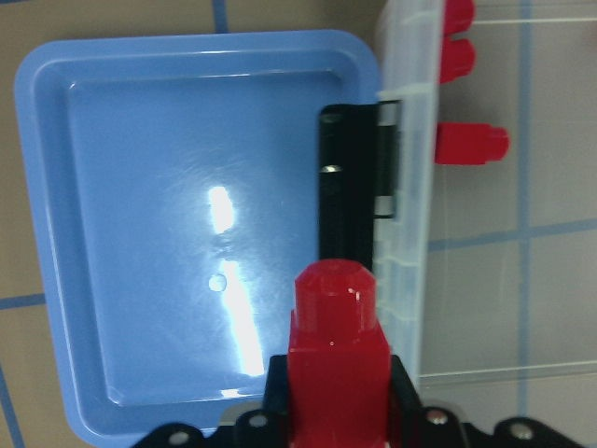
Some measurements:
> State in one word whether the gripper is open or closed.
Closed
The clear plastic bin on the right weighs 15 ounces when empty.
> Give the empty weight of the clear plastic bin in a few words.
15 ounces
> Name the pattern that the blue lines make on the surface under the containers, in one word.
Grid
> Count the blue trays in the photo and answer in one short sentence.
There is one blue tray.
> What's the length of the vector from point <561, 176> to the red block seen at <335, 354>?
roughly 33.3 cm
